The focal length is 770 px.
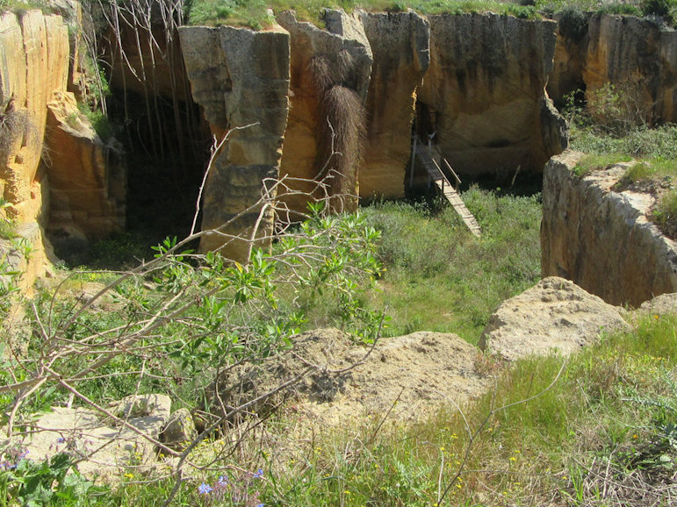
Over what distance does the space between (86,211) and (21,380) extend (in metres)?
11.0

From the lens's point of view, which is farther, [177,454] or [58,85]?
[58,85]

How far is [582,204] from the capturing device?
8.62 m

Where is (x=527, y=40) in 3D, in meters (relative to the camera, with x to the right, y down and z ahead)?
(4.59, -5.17, 18.43)

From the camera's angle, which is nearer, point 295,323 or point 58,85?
point 295,323

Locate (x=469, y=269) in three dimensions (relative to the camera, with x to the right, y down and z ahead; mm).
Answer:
(2194, 272, 12722)

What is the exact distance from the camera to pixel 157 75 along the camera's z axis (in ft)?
53.9

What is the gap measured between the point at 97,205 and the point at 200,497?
11.9 metres

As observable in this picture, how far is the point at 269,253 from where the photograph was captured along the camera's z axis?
13.7 feet

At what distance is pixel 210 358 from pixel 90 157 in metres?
10.2

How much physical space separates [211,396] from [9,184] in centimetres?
858

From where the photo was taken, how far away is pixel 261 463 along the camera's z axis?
3335 millimetres

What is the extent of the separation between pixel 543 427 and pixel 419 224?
1195 cm

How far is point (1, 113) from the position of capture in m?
11.0

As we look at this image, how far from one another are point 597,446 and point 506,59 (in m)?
16.7

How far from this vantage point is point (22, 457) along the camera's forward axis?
10.3ft

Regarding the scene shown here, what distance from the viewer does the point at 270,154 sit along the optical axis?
43.3ft

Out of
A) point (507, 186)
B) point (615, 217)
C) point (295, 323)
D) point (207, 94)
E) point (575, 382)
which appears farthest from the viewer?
point (507, 186)

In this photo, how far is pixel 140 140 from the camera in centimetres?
1635

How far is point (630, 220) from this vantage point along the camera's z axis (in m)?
7.15

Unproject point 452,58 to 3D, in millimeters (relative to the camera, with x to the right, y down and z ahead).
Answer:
(2783, -4733, 18580)

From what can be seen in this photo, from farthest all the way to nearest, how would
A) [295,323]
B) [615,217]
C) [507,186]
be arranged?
[507,186], [615,217], [295,323]

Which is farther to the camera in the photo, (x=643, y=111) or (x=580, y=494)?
(x=643, y=111)
